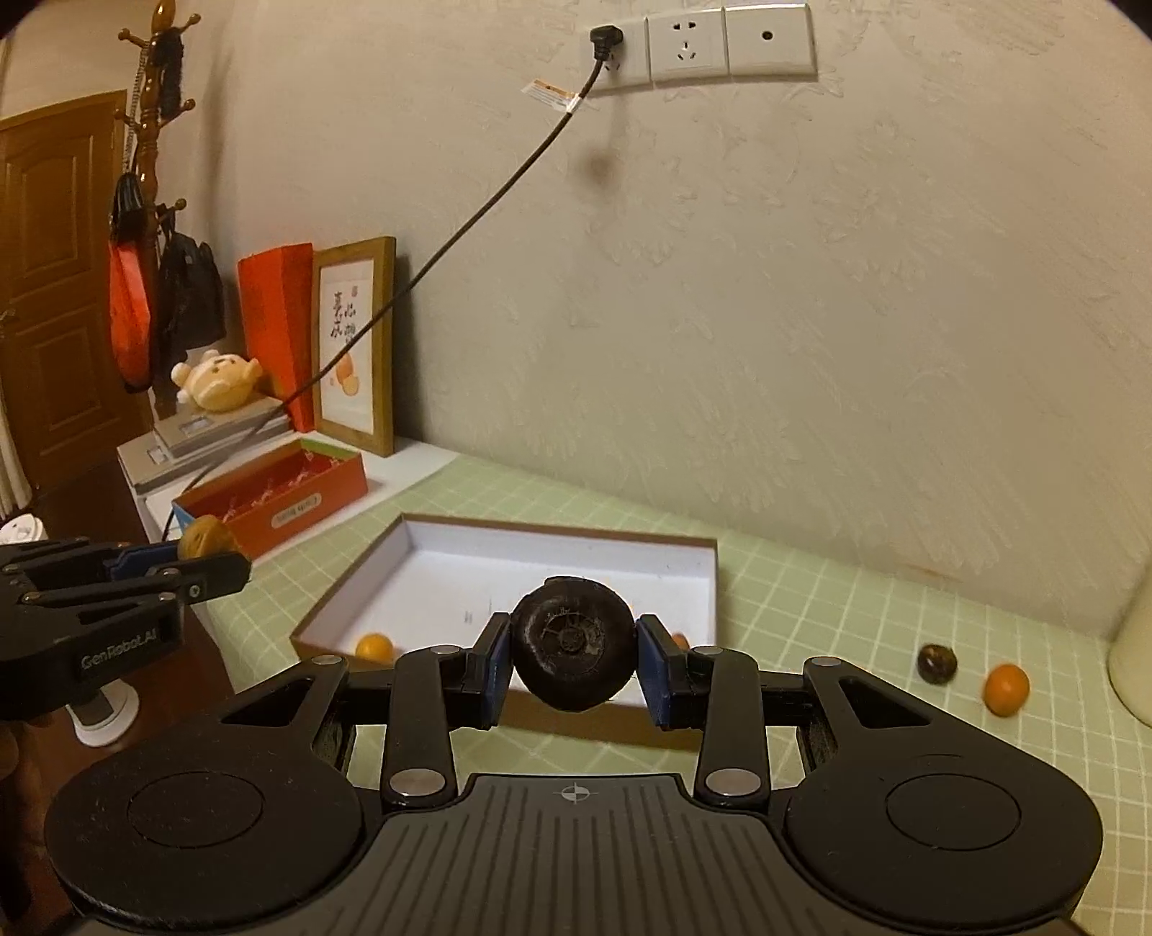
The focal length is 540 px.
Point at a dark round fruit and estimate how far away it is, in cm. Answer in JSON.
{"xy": [574, 631], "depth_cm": 13.3}
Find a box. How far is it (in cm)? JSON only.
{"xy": [261, 524], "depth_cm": 57.0}
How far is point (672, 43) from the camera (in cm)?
40.4
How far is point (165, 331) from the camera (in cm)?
104.5
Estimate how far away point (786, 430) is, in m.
0.535
